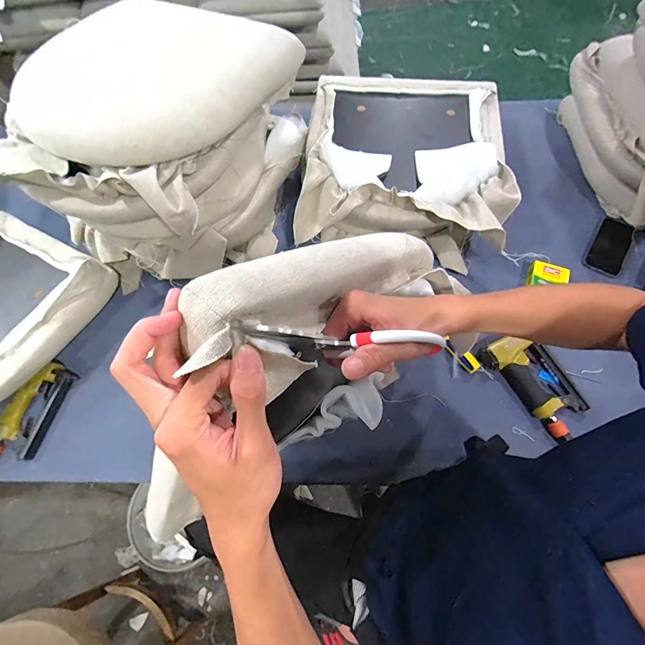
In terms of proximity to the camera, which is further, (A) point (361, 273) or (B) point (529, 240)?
(B) point (529, 240)

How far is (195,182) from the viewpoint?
64.3 centimetres

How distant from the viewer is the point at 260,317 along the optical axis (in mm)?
248

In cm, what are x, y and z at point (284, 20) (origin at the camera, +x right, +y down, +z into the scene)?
(-12.9, -102.1, 120.1)

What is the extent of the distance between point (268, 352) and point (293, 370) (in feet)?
0.092

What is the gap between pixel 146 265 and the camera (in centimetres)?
76.5

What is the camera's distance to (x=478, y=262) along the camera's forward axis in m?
0.835

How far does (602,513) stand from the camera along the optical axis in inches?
8.93

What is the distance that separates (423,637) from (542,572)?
5.56 inches

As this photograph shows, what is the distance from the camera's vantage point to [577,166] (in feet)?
3.084

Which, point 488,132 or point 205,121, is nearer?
point 205,121

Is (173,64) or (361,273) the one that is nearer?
(361,273)

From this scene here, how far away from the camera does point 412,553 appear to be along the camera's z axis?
0.405m

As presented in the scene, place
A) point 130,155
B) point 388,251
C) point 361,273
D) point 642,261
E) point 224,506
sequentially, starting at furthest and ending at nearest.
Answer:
point 642,261 → point 130,155 → point 388,251 → point 361,273 → point 224,506

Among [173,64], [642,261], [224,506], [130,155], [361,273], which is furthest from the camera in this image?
[642,261]

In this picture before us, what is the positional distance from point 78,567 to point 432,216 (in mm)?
1754

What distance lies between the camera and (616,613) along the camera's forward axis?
17.8cm

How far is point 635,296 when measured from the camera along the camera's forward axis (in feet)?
1.160

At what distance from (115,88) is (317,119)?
0.436 m

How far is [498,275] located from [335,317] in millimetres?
664

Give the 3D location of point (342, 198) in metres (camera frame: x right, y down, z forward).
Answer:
(0.042, -0.264, 0.748)

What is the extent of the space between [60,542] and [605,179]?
2.185 m

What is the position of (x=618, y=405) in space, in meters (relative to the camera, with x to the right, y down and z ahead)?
(0.569, 0.160, 0.671)
